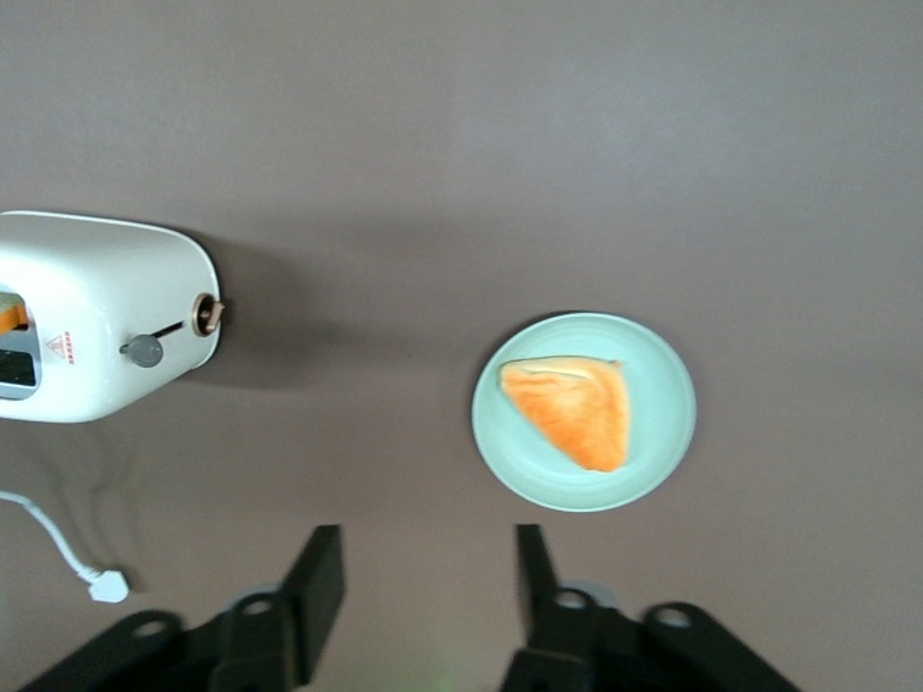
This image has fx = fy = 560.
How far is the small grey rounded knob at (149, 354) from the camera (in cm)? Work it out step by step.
Physical size ≈ 2.4 cm
Endpoints: (132, 339), (159, 363)
Size in the image = √((159 − 132)² + (363 − 339)²) = 36 px
Depth = focal length × physical size / size in the image = 560 × 2.4 / 36 = 37.3 cm
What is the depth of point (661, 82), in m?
0.447
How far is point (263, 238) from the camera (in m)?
0.510
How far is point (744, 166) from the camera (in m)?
0.460
